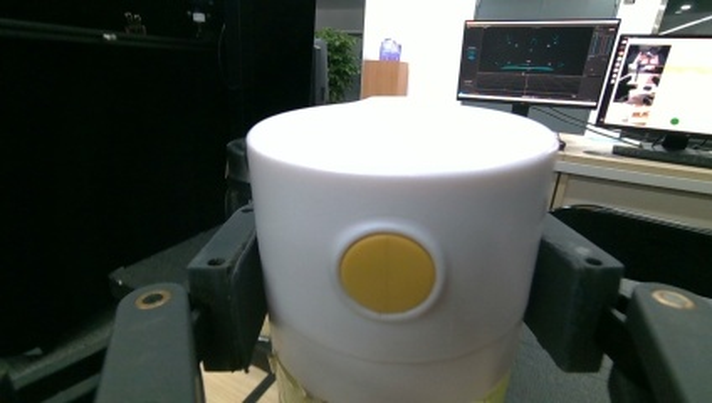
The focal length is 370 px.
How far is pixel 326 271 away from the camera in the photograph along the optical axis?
0.06 metres

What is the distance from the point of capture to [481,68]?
166.2 centimetres

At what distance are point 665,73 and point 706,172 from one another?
40.5 cm

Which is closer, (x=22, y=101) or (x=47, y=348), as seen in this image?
(x=22, y=101)

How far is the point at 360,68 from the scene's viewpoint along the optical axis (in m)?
4.72

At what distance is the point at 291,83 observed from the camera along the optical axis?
138.5 cm

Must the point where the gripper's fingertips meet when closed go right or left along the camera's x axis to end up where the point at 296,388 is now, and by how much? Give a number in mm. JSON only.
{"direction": "left", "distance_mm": 21}

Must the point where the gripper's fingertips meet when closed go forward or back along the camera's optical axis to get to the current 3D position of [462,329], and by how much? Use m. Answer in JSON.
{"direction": "back", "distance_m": 0.047}

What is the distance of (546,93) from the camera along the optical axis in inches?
62.57

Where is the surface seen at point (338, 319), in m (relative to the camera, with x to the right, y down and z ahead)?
(-0.003, 0.021, 0.065)

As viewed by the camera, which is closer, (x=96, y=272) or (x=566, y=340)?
(x=566, y=340)

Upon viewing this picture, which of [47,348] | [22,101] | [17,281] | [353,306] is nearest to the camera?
[353,306]

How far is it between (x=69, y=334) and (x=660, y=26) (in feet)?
15.81

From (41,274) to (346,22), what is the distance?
460.2 centimetres

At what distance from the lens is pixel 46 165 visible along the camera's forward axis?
103.8 centimetres

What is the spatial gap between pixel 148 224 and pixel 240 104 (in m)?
0.58

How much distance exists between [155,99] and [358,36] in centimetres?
400.6

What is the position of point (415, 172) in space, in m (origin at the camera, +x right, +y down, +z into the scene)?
(0.009, -0.004, 0.054)

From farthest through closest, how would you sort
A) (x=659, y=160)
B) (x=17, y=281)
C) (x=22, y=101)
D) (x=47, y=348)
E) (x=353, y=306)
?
(x=659, y=160), (x=47, y=348), (x=17, y=281), (x=22, y=101), (x=353, y=306)

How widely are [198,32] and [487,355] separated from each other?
1606mm

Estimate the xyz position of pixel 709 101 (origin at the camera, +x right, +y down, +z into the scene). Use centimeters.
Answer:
(127.3, -35.2, 130.3)

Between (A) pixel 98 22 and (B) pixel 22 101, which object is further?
(A) pixel 98 22

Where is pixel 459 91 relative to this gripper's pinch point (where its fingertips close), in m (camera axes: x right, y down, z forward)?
(0.490, -0.523, 1.624)

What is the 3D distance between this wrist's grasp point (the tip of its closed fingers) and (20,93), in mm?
1251

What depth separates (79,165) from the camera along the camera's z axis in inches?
43.84

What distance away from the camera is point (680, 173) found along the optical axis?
1.20 metres

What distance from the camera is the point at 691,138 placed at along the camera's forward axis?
141.6cm
